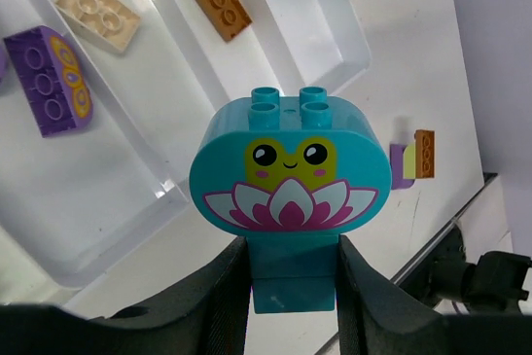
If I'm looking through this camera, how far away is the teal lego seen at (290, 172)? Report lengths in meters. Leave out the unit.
0.113
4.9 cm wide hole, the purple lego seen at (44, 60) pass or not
yes
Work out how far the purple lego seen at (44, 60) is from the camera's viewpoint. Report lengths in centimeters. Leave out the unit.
23.1
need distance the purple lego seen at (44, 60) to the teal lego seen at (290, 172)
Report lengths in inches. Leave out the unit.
8.3
